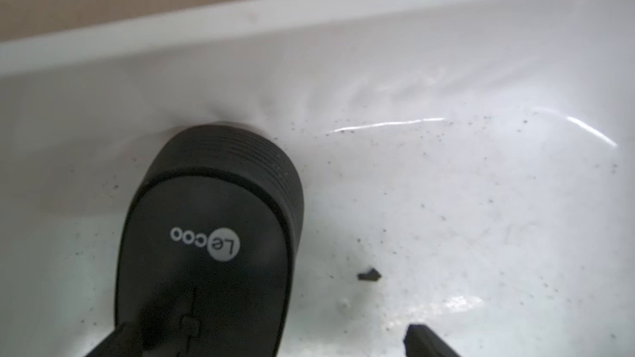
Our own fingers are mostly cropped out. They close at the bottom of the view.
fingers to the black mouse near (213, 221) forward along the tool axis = 0.5 cm
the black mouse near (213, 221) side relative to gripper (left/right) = left
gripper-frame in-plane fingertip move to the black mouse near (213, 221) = left: 1.8 cm, up: 4.0 cm
